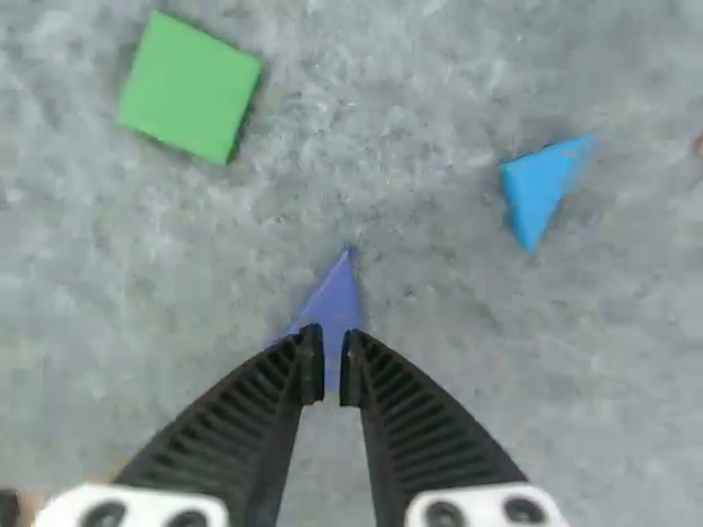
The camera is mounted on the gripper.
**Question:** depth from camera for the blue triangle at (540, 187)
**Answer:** approximately 18.6 cm

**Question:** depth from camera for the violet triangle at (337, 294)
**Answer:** approximately 18.5 cm

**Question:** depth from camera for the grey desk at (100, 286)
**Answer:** approximately 17.3 cm

